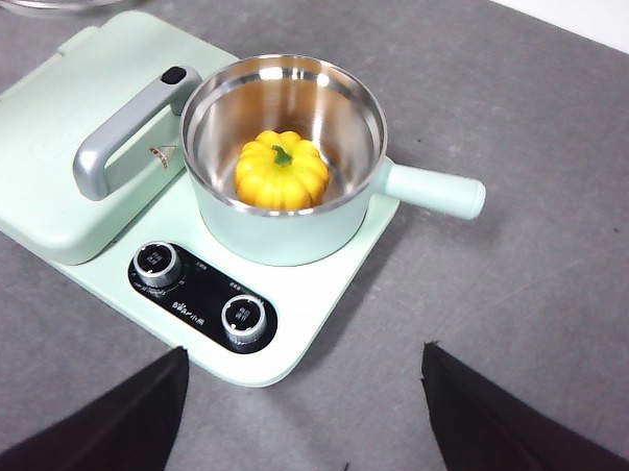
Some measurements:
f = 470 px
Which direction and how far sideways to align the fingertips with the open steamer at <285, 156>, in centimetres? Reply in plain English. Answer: The TCP must translate sideways to align with the open steamer at <285, 156>, by 1.5 cm to the left.
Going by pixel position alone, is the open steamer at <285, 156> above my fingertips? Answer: Yes.
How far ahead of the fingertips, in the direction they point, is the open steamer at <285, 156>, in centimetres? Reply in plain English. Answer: Along where the gripper points, the separation between its tips and the open steamer at <285, 156> is 27.4 cm.
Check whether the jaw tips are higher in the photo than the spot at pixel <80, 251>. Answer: No.
